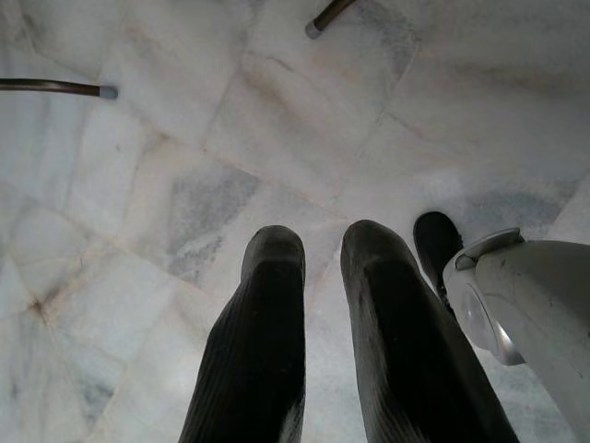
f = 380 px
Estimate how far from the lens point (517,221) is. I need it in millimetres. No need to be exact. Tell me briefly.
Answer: Roughly 607 mm from the viewpoint.
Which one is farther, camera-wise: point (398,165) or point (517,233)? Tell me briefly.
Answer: Point (398,165).
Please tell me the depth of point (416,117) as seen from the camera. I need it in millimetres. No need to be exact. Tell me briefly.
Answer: 632 mm, roughly.
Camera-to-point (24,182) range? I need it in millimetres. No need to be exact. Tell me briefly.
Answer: The camera is 863 mm from point (24,182).
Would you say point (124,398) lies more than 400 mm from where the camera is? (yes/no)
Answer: Yes.
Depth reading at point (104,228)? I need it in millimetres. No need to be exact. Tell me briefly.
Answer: The camera is 809 mm from point (104,228).
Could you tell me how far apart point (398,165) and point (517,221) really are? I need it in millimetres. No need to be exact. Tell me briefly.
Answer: Looks like 211 mm.
